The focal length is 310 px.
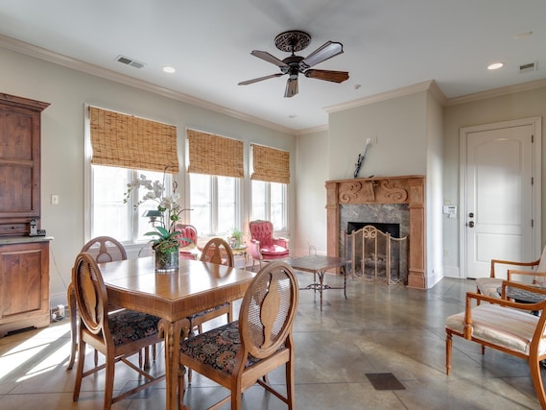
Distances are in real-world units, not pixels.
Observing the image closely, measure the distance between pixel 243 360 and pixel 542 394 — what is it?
5.87 feet

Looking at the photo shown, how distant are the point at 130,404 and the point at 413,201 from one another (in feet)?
13.9

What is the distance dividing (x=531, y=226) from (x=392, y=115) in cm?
261

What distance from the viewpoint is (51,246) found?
3442 mm

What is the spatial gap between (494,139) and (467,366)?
13.0 ft

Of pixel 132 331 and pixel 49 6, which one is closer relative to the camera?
pixel 132 331

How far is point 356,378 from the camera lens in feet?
7.26

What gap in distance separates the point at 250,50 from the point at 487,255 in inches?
188

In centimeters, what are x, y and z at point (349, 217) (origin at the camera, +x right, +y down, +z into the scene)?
(133, 22, 538)

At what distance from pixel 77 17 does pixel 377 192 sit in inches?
175

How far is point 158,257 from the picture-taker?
82.3 inches

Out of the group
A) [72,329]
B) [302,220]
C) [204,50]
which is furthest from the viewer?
[302,220]

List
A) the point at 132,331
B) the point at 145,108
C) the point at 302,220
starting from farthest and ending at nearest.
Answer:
the point at 302,220, the point at 145,108, the point at 132,331

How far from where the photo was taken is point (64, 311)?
3317mm

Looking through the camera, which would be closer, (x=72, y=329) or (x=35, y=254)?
(x=72, y=329)

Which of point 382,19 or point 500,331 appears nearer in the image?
point 500,331

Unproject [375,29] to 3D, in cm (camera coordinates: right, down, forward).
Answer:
(104, -179, 316)

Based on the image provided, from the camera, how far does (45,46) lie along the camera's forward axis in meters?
3.31

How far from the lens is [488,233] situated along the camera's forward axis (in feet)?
16.5

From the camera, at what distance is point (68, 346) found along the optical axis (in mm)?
2655

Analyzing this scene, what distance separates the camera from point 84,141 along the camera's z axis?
3.76m

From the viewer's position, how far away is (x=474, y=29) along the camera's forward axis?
3205 mm

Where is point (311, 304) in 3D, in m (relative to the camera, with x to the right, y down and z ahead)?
(0.48, 1.25, 3.86)
